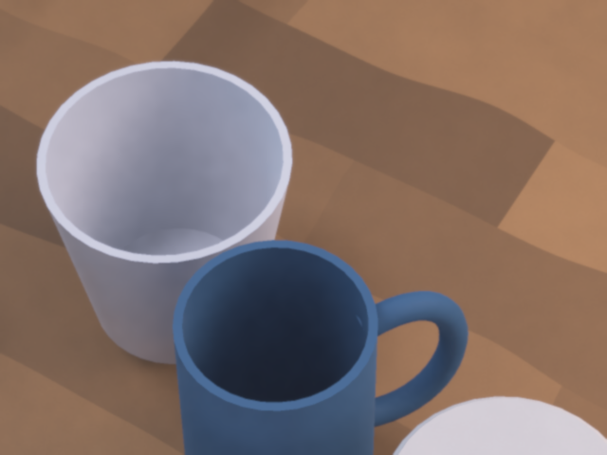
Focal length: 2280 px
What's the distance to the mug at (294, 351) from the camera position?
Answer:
about 790 millimetres
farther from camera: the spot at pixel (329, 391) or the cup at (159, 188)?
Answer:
the cup at (159, 188)
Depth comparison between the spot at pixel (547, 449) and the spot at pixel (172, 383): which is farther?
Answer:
the spot at pixel (172, 383)
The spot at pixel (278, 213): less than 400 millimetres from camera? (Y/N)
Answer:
N
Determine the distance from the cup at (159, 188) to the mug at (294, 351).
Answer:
about 97 millimetres
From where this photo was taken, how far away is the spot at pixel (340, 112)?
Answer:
about 904 millimetres
